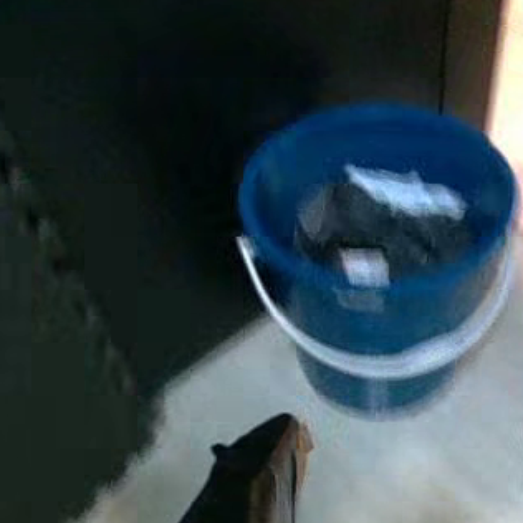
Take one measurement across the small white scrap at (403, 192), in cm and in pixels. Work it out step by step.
Physical size ≈ 11.6 cm
Edge pixels: (359, 187), (463, 199)
Apparent size = √((463 - 359)² + (199 - 187)²) = 105 px
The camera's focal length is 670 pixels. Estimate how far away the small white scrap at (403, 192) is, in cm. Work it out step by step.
Distance from the camera = focal length · physical size / apparent size = 670 · 11.6 / 105 = 74.0 cm
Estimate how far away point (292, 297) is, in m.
0.652
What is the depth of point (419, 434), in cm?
82.6
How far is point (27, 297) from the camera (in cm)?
54.5
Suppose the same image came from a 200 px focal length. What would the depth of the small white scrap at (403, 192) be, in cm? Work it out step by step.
Distance from the camera = focal length · physical size / apparent size = 200 · 11.6 / 105 = 22.1 cm
